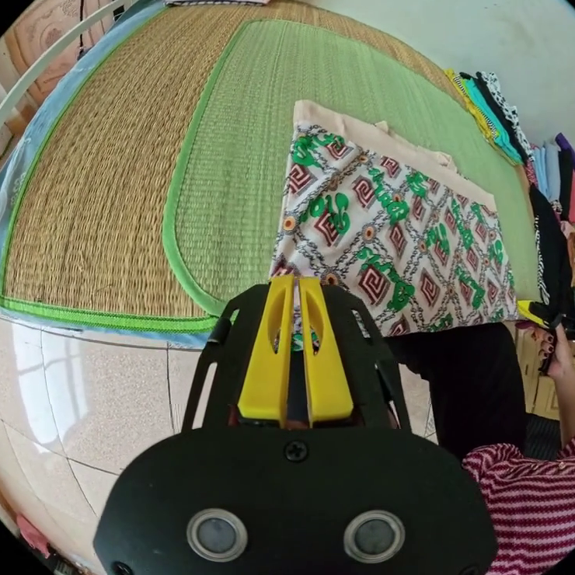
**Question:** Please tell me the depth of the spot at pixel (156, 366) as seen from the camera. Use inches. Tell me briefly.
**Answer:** Looks like 31.2 in.

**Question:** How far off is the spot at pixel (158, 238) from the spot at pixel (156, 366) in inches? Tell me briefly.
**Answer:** 30.7 in

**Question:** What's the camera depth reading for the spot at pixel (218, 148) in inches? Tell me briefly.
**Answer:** About 10.9 in.

